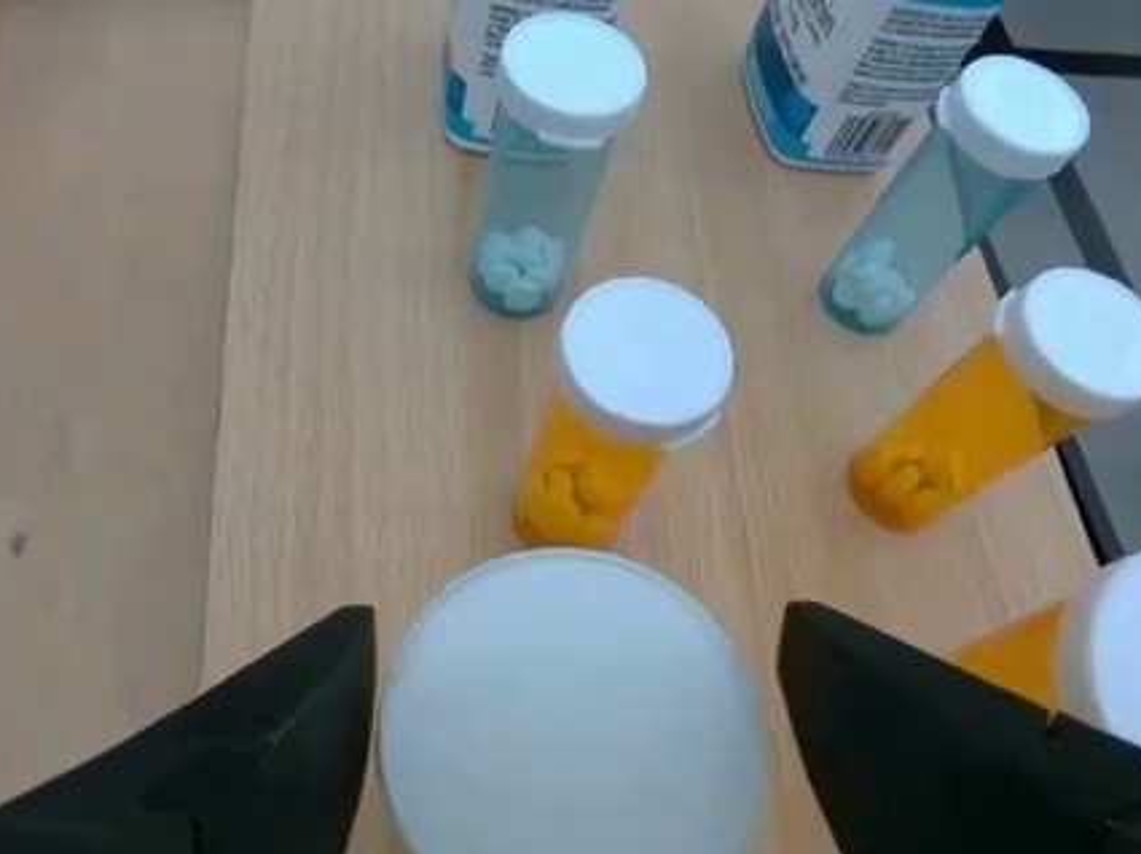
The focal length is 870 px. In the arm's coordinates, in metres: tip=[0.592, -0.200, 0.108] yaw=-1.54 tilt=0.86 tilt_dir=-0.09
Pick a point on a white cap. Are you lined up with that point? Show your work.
White cap: pixel (557, 739)
Where the gripper would land if it went straight down: (576, 635)
Gap right in the image ≈ -0.006 m
Gap up in the image ≈ -0.016 m
Image right, in the arm's axes = (cos(yaw), sin(yaw)) = (cos(-1.54), sin(-1.54)) = (0.031, -1.000)
Image up, in the arm's axes = (-sin(yaw), cos(yaw)) = (1.000, 0.031)
Move = gap right × image right + gap up × image up = -0.006 × (0.031, -1.000) + (-0.016) × (1.000, 0.031) = (-0.016, 0.006) m
Goal = tip + move = (0.592, -0.200) + (-0.016, 0.006) = (0.576, -0.194) m
Distance to move = √((-0.016)² + 0.006²) = 0.017 m
Lined up (within 0.02 m)? 0.017 < 0.02, so yes
